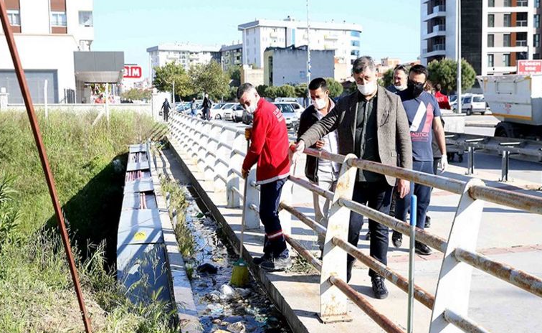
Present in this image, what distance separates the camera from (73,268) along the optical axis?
3.90 m

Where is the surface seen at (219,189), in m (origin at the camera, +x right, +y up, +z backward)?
(-0.88, -0.40, -11.59)

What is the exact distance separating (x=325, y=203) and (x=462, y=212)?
4403 millimetres

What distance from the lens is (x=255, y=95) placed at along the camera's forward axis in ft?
21.1

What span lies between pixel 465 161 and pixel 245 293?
14.4 metres

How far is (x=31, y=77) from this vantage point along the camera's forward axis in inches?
2004

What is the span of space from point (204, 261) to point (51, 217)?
10828 millimetres

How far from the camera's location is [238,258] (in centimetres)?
763

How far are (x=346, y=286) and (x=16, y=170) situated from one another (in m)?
16.5

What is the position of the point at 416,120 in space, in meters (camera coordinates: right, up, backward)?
(1.56, 0.49, -7.19)

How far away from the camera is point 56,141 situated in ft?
69.2

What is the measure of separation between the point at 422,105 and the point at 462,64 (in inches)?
2728

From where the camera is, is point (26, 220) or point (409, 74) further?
point (26, 220)

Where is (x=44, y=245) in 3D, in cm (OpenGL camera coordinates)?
(-267, -93, -793)

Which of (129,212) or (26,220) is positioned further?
(26,220)

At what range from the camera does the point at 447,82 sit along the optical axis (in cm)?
7313

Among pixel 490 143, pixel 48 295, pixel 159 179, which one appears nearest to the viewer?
pixel 48 295

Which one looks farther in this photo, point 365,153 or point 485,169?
point 485,169

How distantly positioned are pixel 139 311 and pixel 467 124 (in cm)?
3687

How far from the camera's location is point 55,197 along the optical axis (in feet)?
12.0

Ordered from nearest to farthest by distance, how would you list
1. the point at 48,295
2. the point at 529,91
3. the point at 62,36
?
the point at 48,295 < the point at 529,91 < the point at 62,36

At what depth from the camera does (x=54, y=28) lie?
185 ft

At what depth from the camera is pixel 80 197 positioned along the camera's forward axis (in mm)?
18599
